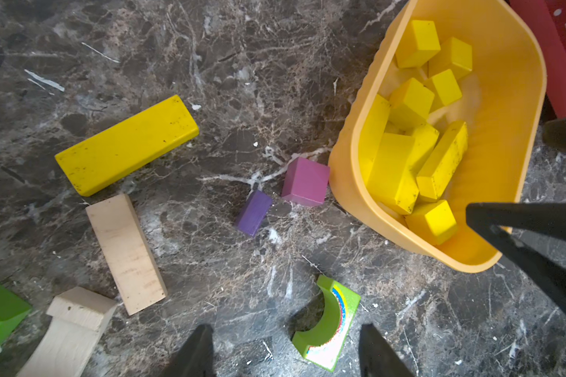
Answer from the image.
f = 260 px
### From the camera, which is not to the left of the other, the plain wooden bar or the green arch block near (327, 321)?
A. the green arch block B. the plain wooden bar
A

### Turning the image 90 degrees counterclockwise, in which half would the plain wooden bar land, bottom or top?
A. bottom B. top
A

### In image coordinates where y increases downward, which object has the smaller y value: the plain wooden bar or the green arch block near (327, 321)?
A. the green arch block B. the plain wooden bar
B

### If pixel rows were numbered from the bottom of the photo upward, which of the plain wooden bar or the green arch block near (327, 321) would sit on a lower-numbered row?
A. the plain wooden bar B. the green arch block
B

